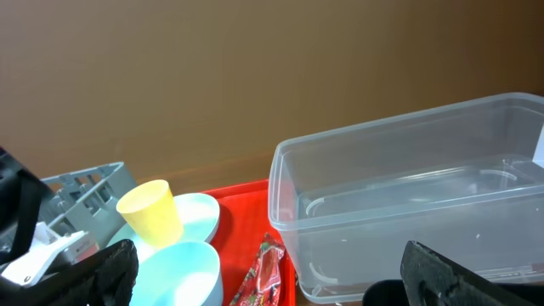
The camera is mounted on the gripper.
> Seen from the wrist camera, if the cup were carried over to a box held by the gripper, which way would the cup move, left or right?
Right
> From the point of view of a person staring straight into this camera, is the cup toward their left or right?
Right
